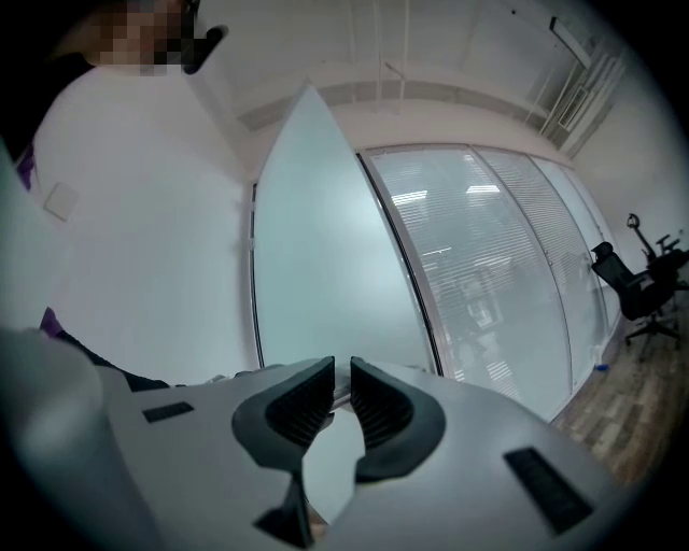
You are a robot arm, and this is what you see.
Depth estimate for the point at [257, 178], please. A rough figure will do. 1143 millimeters
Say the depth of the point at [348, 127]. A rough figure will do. 953 millimeters
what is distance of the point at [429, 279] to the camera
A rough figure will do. 771 millimeters
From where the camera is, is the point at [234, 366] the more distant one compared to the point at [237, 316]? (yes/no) no
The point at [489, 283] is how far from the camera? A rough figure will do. 727 millimeters
